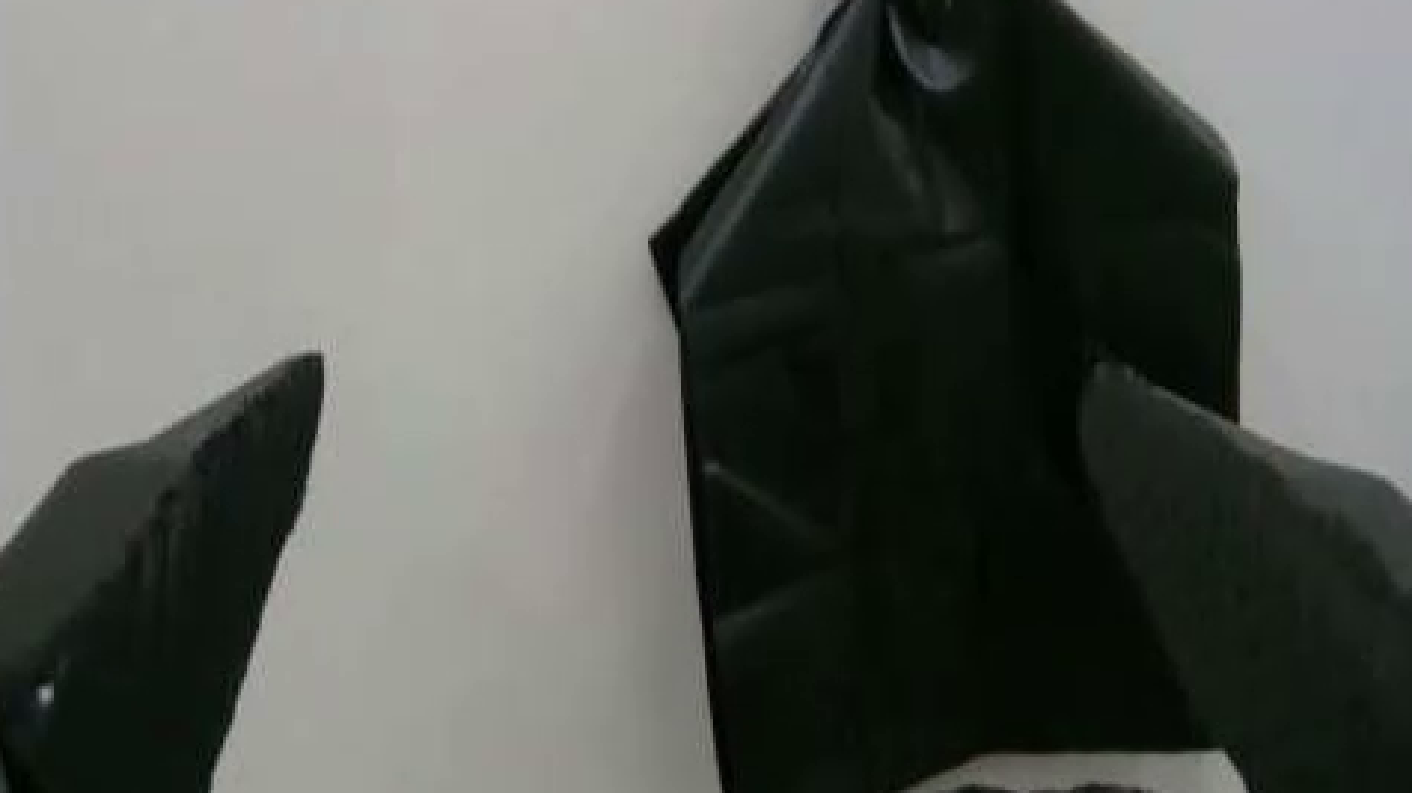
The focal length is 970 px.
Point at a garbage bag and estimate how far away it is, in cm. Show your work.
Pixel: (964, 209)
Endpoints: (680, 326), (1234, 255)
Size in pixels = sqrt((1234 - 680)^2 + (326 - 255)^2) = 559 px
True size: about 29.8 cm
Depth = focal length * true size / size in pixels = 970 * 29.8 / 559 = 51.7 cm
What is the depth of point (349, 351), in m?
0.512
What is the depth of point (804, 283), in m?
0.496
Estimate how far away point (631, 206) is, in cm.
51.8
